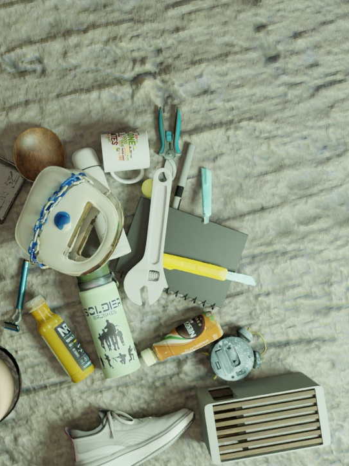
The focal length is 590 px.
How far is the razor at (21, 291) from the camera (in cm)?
119.1
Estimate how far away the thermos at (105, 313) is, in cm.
117.4
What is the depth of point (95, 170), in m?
1.15
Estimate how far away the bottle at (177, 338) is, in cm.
118.8
